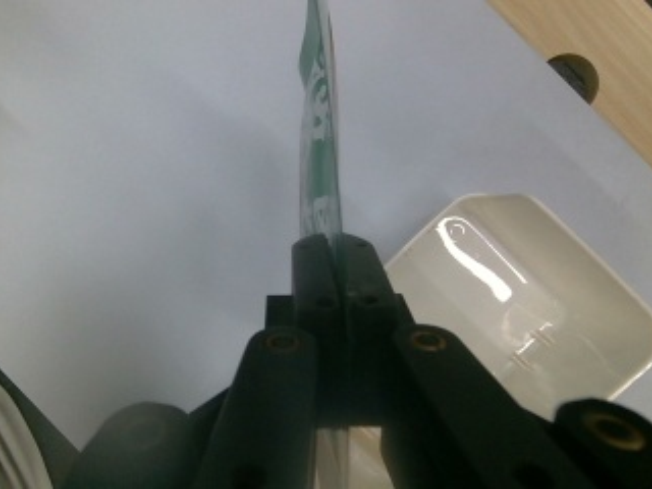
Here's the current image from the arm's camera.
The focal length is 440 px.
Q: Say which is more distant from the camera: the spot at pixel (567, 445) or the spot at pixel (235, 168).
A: spot at pixel (235, 168)
